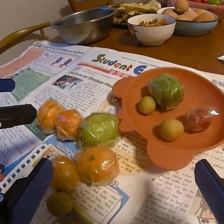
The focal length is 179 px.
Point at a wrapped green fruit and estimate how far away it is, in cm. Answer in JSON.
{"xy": [165, 91], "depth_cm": 21.4}
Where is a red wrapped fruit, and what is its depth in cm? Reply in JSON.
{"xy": [198, 119], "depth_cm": 18.6}
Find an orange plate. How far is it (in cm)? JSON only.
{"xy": [213, 94], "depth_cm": 22.6}
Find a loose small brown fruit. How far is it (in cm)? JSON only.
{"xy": [59, 204], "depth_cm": 14.1}
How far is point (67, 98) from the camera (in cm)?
28.5
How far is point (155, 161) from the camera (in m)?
0.159
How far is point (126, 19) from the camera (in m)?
0.529
